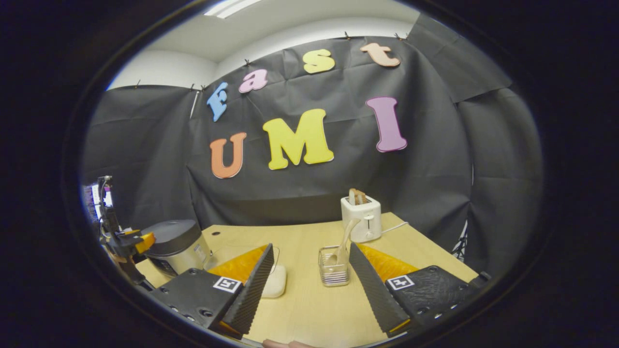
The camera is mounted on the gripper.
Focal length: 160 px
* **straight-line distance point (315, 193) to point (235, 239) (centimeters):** 49.1
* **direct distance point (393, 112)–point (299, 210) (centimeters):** 73.8
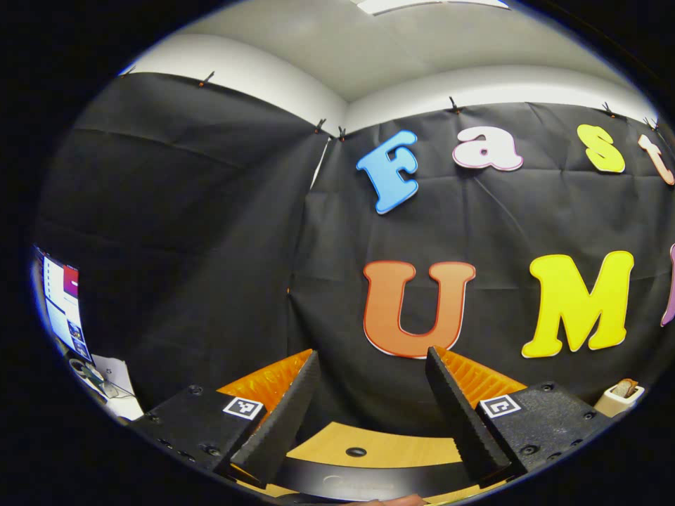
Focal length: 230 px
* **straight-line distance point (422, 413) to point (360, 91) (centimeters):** 207.4
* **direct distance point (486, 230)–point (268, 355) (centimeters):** 79.4
